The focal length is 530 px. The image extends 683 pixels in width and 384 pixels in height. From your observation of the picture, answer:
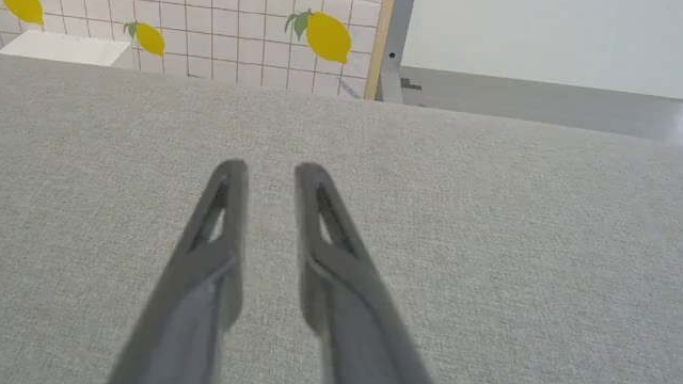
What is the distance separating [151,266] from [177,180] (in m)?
0.072

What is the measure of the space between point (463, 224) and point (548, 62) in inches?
35.64

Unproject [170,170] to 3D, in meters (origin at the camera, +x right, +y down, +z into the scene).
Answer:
(-0.111, -0.014, 0.335)

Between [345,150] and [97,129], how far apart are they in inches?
7.09

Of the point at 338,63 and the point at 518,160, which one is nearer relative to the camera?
the point at 518,160

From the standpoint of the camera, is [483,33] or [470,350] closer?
[470,350]

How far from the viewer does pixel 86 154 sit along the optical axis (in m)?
0.335

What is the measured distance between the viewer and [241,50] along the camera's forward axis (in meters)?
0.944

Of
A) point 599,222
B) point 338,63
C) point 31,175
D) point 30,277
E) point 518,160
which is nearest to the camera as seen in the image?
point 30,277

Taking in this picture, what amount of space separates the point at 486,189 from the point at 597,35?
0.873 meters

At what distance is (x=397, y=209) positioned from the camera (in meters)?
0.337

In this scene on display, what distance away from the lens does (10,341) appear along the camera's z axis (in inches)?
8.99

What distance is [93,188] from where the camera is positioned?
12.15 inches

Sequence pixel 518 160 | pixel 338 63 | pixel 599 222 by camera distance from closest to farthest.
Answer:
pixel 599 222, pixel 518 160, pixel 338 63

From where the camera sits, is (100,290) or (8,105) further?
(8,105)

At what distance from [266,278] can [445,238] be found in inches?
4.30

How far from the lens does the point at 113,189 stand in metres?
0.312

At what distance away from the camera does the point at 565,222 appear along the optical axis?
0.355 meters

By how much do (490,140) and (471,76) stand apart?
770 mm

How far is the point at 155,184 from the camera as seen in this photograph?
32.1 centimetres

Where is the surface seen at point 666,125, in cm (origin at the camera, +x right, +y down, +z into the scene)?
(67.2, -14.4, 120.5)

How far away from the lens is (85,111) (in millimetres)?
376

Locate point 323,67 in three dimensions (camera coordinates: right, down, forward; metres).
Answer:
(-0.030, -0.228, 0.960)
